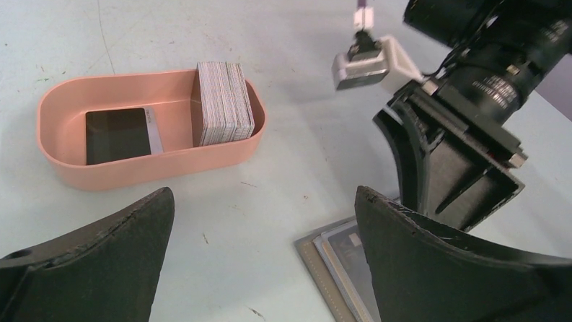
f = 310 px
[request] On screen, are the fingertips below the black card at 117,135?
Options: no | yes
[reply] yes
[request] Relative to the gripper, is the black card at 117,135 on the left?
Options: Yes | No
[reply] Yes
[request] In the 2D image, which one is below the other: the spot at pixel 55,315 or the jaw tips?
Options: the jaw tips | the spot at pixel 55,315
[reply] the spot at pixel 55,315
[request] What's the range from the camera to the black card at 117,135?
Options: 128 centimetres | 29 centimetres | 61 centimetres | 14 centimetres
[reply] 29 centimetres
